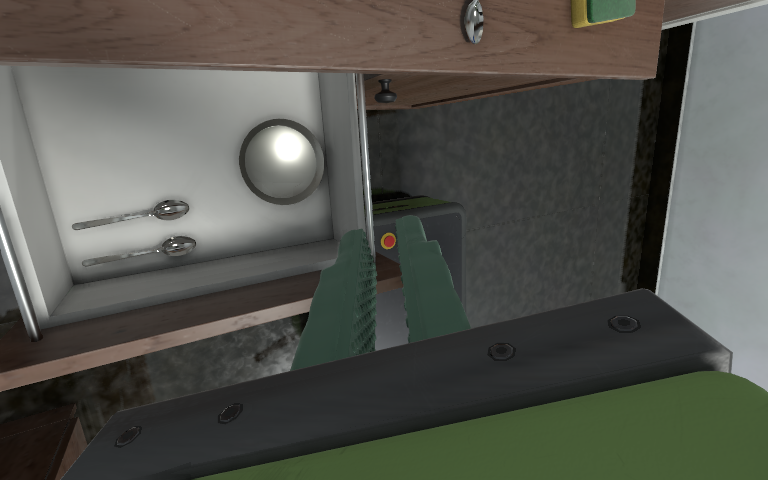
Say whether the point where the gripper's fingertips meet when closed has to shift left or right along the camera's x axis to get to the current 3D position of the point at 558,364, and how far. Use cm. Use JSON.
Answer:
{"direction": "right", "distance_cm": 2.7}

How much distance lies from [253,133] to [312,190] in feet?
0.405

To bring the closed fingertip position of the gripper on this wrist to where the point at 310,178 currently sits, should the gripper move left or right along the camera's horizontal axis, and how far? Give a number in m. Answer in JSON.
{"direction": "left", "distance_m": 0.122}

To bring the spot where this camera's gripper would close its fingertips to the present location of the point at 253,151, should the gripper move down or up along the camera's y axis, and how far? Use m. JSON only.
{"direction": "up", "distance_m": 0.137}

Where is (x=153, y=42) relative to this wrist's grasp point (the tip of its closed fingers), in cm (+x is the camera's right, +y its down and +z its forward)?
(-19.3, -16.7, 13.3)

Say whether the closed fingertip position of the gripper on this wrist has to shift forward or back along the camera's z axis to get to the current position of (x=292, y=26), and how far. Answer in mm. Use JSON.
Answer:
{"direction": "forward", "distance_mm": 179}

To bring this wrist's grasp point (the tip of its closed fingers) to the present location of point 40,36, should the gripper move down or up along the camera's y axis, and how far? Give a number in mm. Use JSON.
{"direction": "up", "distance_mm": 155}

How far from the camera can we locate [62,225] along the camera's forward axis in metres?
0.494

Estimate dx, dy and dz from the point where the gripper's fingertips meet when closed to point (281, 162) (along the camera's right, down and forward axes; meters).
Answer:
(-0.163, -0.125, 0.418)

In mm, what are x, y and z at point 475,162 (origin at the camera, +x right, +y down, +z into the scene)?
(362, -306, 1511)

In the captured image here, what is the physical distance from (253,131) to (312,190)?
0.126 meters

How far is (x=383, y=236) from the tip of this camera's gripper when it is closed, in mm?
885

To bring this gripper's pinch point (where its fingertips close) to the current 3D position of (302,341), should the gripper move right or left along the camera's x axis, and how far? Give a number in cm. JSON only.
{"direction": "left", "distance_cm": 2.3}

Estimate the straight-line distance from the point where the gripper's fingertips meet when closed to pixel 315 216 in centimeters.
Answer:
48.0

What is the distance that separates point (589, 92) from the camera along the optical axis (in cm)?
173.0

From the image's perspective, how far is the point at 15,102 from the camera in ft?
1.429

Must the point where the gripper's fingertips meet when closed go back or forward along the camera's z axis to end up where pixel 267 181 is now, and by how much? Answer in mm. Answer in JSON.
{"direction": "forward", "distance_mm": 414}

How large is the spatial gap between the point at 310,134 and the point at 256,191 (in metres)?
0.124

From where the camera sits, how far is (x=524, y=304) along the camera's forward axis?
1.824 metres

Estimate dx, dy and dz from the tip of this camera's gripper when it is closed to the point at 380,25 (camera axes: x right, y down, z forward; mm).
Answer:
(-4, -230, 219)
